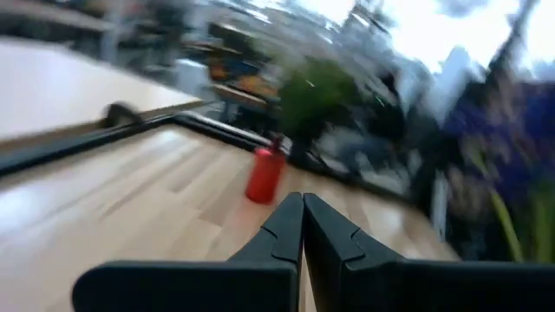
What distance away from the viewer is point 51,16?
2.667m

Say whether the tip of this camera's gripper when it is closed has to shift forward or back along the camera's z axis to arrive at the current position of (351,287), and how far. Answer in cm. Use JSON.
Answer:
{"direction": "back", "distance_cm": 5.3}

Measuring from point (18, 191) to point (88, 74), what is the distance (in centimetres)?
81.7

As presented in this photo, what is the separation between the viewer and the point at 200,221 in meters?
0.407

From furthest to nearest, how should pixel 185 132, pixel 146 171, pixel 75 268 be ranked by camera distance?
pixel 185 132 → pixel 146 171 → pixel 75 268

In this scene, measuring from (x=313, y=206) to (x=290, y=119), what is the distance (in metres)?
0.419

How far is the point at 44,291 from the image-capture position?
0.792 feet

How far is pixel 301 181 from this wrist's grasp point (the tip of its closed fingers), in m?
0.575

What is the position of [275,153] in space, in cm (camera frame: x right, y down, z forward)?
(-0.7, -0.8, 50.2)

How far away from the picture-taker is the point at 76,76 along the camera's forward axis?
2.968ft

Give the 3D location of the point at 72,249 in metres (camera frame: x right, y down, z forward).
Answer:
(-0.216, 0.095, 0.290)

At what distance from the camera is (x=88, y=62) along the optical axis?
3.803 ft

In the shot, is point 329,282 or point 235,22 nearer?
point 329,282

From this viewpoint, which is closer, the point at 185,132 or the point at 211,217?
the point at 211,217

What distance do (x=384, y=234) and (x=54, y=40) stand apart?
359.6 centimetres

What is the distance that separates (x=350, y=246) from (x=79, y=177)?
462mm

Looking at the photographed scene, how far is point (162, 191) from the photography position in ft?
1.456

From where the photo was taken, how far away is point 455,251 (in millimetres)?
590

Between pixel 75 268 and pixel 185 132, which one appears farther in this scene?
pixel 185 132

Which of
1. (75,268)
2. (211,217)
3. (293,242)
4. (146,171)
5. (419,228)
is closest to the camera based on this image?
(293,242)

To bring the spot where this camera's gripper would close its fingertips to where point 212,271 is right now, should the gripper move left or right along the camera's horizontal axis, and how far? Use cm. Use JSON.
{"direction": "left", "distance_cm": 1.8}

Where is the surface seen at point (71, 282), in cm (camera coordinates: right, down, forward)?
(-19.2, 11.5, 25.6)

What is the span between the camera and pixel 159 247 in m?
0.334

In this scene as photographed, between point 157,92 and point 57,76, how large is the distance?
30.1 cm

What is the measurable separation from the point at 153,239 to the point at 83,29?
3.649 metres

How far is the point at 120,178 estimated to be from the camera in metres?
0.438

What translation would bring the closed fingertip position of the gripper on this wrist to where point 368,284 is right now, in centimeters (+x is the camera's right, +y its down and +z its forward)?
(0.6, 0.3, -6.1)
